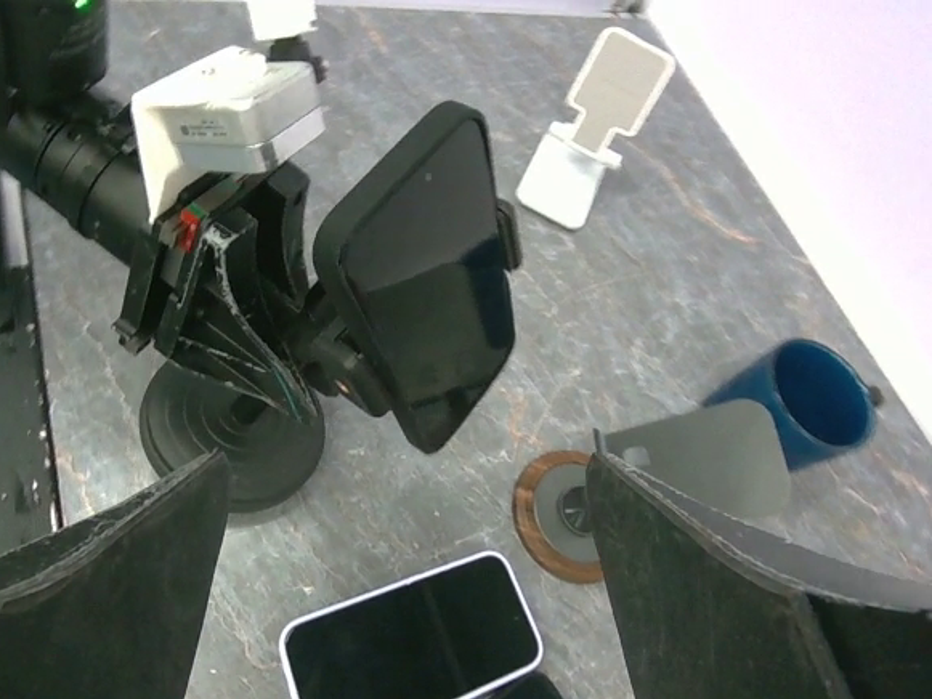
### what side of the gripper is the black stand @ (191, 417) on, horizontally speaking, in this image?
left

### To get to the black phone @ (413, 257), must the black stand @ (191, 417) move right or left in the picture?
right

### Is the black stand @ (191, 417) supposed to come closer to the camera or go farther from the camera to get to the black phone?
closer

### In the image, to move the black phone to the black stand @ (191, 417), is the direction down or up?
down

